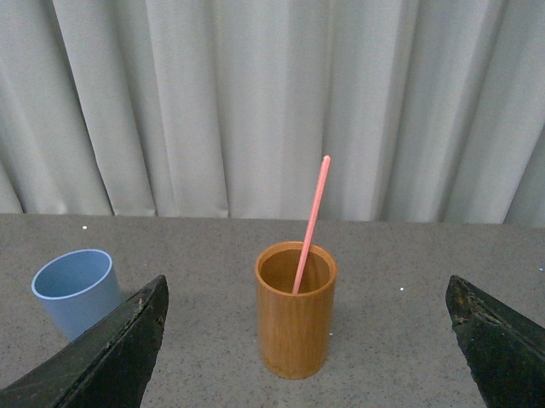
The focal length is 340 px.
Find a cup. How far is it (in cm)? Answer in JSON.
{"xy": [294, 322], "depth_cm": 32.2}
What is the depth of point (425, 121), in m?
0.581
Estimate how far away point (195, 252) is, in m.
0.559
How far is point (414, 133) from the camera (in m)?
0.603
